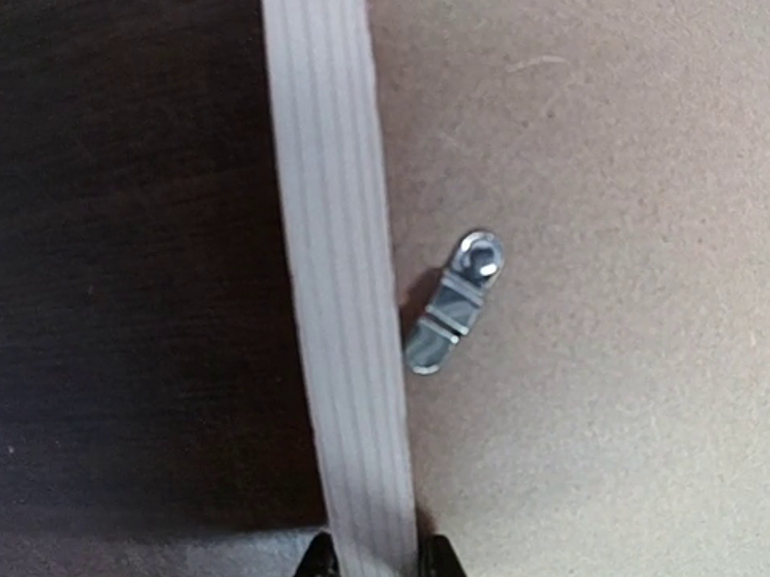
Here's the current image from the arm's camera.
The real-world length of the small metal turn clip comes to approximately 2.6 cm.
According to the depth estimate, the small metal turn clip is 8.8 cm from the camera.
